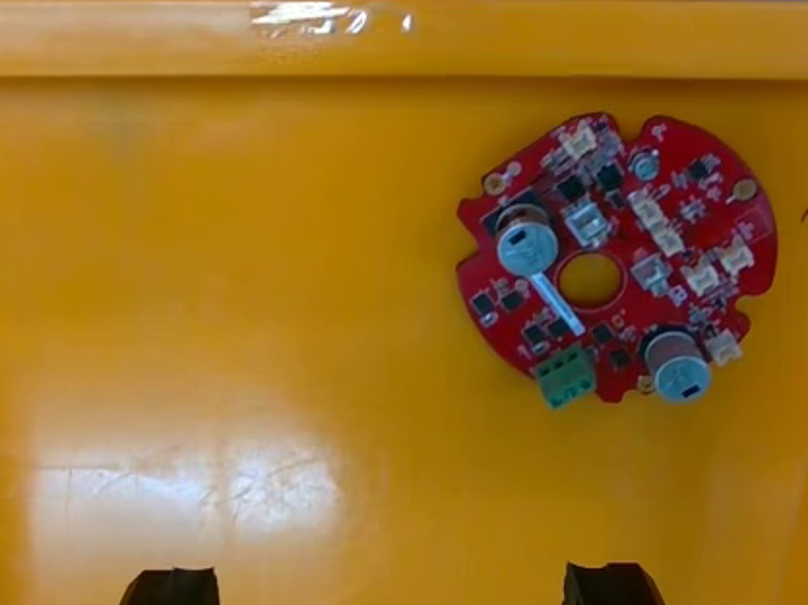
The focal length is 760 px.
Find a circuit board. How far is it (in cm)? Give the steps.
Position in the image: (681, 225)
Opposite edges: (465, 305), (767, 199)
Apparent size = √((767 - 465)² + (305 - 199)²) = 320 px
Physical size ≈ 9.1 cm
Depth = focal length × physical size / apparent size = 760 × 9.1 / 320 = 21.6 cm
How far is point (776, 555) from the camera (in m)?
0.275
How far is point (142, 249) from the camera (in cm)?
22.7
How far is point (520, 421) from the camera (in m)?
0.252
